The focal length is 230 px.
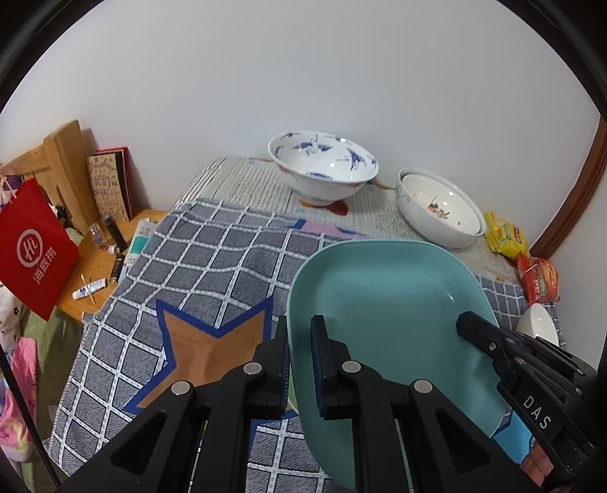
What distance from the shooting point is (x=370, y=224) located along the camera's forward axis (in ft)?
1.220

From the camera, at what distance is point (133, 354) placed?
0.572ft

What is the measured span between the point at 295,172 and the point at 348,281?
0.198 metres

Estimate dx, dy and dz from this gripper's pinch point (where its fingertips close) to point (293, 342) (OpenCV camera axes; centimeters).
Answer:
(-0.3, 0.3, -2.3)

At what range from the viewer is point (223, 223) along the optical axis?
0.317 meters

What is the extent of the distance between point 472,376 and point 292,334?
0.434 ft

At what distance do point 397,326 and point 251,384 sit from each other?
0.108m

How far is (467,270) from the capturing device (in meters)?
0.141

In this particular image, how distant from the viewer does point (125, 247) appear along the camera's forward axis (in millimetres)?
469

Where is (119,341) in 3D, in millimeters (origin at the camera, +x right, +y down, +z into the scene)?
(-184, 79, 176)

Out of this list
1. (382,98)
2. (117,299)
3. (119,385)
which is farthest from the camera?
(382,98)

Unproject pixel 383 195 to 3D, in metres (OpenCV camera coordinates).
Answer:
(0.170, -0.138, 0.440)

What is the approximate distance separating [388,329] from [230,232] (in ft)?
0.786

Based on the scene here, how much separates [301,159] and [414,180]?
0.763ft

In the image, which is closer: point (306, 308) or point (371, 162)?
point (306, 308)

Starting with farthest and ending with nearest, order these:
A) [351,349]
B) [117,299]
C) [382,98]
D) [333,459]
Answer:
[382,98], [117,299], [351,349], [333,459]

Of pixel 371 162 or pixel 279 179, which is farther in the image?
pixel 279 179

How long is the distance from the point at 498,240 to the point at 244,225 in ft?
1.703

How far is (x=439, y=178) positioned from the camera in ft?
1.370

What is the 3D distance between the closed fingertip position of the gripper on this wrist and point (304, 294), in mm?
18

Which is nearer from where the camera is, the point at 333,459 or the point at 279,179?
the point at 333,459

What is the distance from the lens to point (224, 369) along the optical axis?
195mm

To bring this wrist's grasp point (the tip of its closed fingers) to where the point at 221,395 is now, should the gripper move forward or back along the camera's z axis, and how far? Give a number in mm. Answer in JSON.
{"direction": "back", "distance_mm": 68}

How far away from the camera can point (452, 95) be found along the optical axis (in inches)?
11.29

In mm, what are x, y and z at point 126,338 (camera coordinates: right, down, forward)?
(-175, 75, 181)

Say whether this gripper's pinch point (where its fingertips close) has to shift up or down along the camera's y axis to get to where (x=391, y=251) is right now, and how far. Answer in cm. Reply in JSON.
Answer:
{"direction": "up", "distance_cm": 4.3}

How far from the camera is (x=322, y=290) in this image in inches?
5.64
